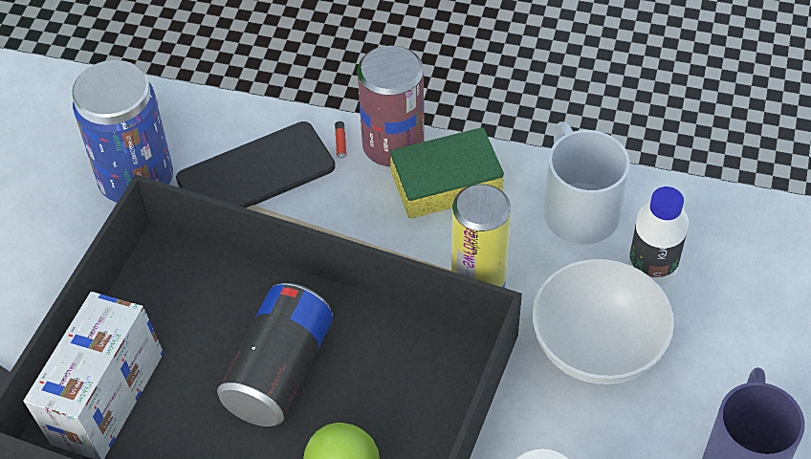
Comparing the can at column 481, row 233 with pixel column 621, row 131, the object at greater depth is pixel column 621, row 131.
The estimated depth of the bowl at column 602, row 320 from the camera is one hundred thirty-three centimetres.
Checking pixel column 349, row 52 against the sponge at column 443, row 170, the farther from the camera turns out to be pixel column 349, row 52.
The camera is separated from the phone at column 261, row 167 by one hundred forty-four centimetres.
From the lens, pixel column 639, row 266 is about one hundred thirty-four centimetres away.
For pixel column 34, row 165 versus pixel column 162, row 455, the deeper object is pixel column 34, row 165.
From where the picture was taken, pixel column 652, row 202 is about one hundred twenty-eight centimetres away.
